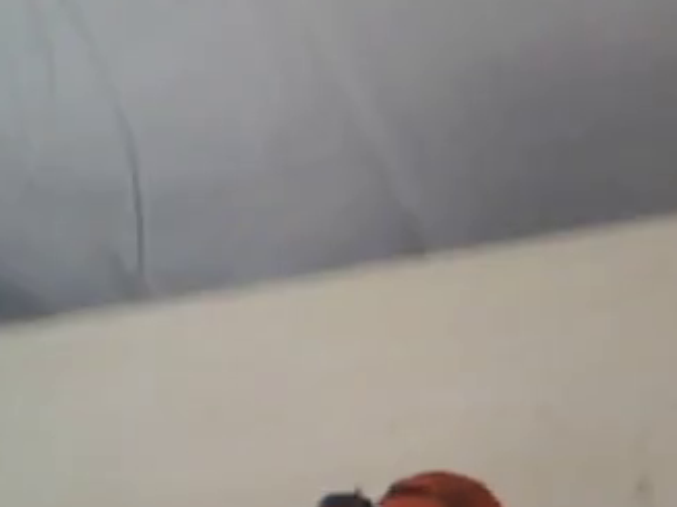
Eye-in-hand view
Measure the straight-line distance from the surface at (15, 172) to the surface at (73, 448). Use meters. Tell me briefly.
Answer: The Euclidean distance from the surface at (15, 172) to the surface at (73, 448) measures 0.291 meters.
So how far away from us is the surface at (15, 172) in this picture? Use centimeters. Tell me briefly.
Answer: Measured from the camera, the surface at (15, 172) is 81.7 centimeters away.
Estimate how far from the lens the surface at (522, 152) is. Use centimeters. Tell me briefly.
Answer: The distance from the camera to the surface at (522, 152) is 70.3 centimeters.
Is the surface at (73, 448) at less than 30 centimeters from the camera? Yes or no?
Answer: no
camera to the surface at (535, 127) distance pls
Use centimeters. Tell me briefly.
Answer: From the viewpoint of this photo, the surface at (535, 127) is 68.5 centimeters away.
